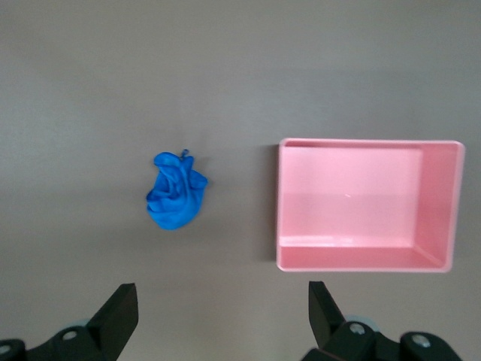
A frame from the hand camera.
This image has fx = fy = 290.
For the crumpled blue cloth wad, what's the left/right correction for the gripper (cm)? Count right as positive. -11.9
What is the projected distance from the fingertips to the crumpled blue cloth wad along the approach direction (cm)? 42.2
